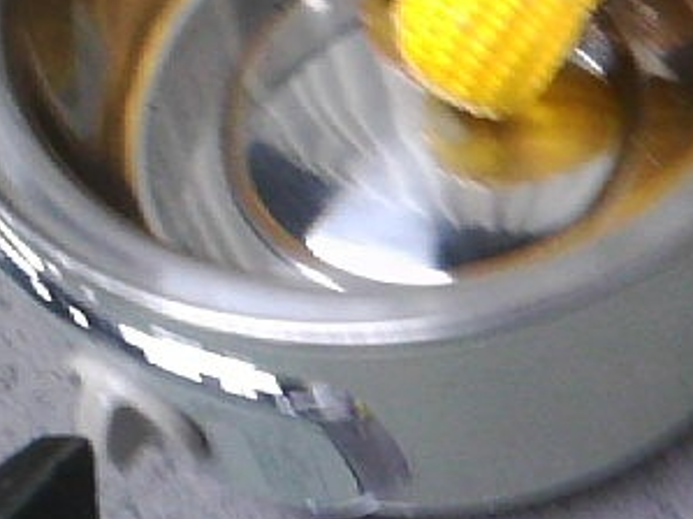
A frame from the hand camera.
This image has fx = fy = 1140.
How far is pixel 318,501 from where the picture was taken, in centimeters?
Approx. 29.2 centimeters
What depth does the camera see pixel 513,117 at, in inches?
Approx. 13.2 inches
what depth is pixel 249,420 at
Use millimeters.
Approx. 260 millimeters
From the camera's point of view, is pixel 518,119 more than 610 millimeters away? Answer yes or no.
No
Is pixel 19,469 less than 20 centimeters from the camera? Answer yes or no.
Yes
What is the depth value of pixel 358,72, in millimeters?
Approx. 373 millimeters
